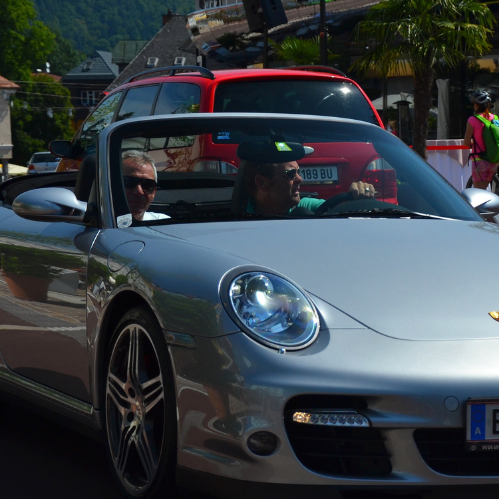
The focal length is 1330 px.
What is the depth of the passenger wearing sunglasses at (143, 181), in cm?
487.1
